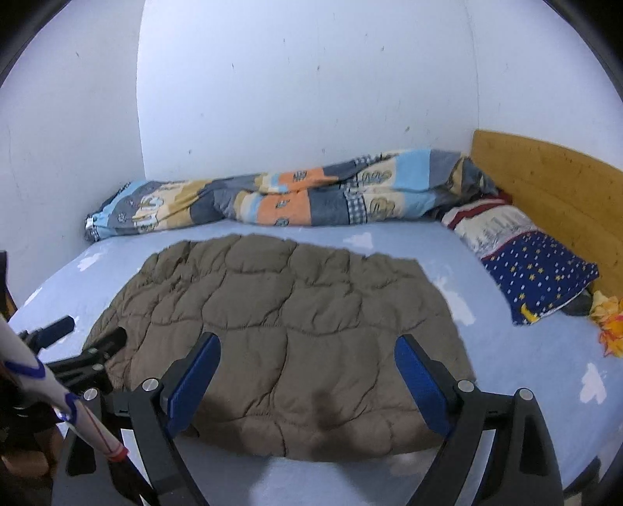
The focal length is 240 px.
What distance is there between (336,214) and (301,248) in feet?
1.24

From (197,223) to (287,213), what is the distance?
339 mm

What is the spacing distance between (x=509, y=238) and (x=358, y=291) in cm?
52.6

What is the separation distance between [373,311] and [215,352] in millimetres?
210

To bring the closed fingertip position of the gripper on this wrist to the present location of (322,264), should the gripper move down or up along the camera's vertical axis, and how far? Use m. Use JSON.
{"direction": "up", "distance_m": 0.041}

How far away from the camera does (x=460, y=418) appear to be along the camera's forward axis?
50 millimetres

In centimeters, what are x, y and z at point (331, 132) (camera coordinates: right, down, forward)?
(11.9, -65.1, 101.6)

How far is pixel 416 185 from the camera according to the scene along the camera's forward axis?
669 millimetres

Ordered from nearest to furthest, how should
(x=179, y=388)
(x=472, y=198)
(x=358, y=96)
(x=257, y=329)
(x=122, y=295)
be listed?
1. (x=179, y=388)
2. (x=257, y=329)
3. (x=122, y=295)
4. (x=472, y=198)
5. (x=358, y=96)

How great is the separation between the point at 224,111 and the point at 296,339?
1202mm

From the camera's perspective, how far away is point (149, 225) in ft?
2.50

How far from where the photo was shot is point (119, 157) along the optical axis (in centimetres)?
89.6

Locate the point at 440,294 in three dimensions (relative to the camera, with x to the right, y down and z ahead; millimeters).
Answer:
(186, 38, 296)

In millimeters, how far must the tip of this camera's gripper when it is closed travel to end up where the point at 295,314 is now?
134

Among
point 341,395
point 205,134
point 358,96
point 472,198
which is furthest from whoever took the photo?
point 205,134

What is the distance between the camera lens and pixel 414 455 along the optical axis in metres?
0.18

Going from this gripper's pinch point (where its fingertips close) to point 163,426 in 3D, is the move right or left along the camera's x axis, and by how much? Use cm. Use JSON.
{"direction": "left", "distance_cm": 4.4}

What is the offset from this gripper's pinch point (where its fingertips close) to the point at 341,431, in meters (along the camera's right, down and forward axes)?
(0.029, 0.108, 0.044)

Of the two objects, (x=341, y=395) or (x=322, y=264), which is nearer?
(x=341, y=395)

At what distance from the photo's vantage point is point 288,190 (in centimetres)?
78.0

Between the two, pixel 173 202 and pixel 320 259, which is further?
pixel 173 202

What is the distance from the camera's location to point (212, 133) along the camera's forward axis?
103.3 centimetres

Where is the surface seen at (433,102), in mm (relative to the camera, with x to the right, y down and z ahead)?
(641, -834, 864)

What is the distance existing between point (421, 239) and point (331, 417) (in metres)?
0.59

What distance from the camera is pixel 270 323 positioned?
249 millimetres

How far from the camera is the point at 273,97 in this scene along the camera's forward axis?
935 millimetres

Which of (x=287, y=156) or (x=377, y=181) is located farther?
(x=287, y=156)
